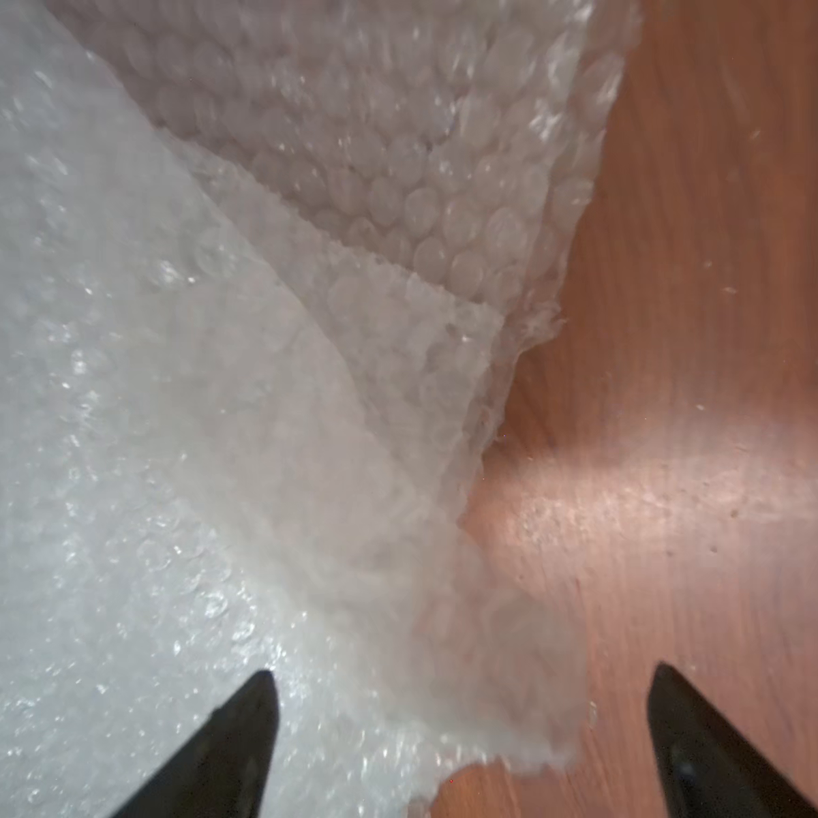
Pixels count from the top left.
Right now, the bubble wrap at (38, 538) is 15 cm from the gripper tips.
